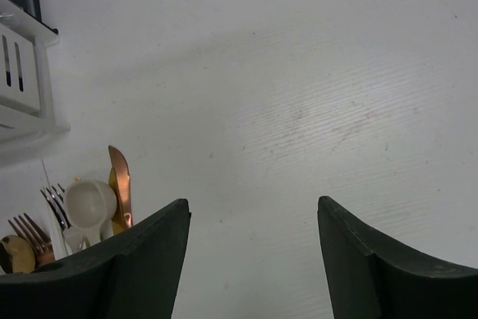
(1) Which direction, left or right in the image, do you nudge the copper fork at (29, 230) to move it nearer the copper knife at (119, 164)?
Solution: right
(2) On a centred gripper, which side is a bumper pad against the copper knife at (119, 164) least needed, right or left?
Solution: right
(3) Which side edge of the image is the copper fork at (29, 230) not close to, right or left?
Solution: right
